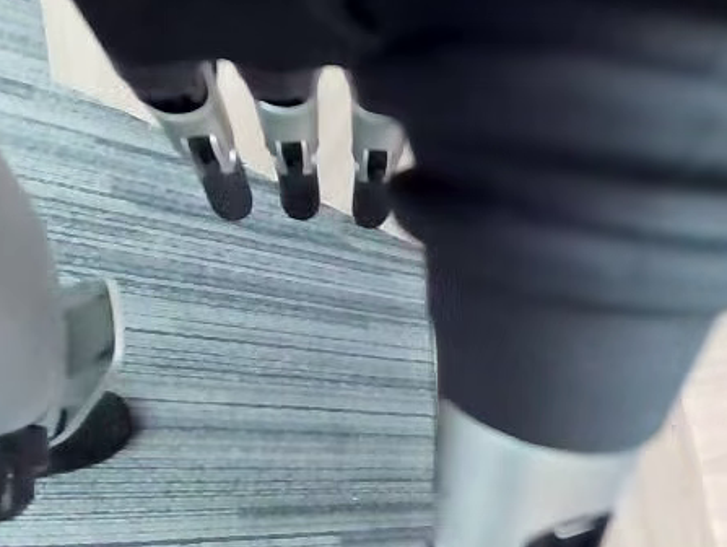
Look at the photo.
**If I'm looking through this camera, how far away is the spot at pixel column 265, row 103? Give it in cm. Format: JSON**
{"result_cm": 11.5}

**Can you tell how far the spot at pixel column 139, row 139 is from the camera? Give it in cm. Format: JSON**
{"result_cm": 50.8}

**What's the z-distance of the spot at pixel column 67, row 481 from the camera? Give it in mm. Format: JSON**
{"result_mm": 370}

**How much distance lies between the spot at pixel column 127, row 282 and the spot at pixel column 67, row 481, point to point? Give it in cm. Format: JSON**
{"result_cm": 17.1}

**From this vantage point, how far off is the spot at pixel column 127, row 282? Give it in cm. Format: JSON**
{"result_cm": 44.7}

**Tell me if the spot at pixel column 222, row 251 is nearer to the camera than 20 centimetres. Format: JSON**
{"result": false}

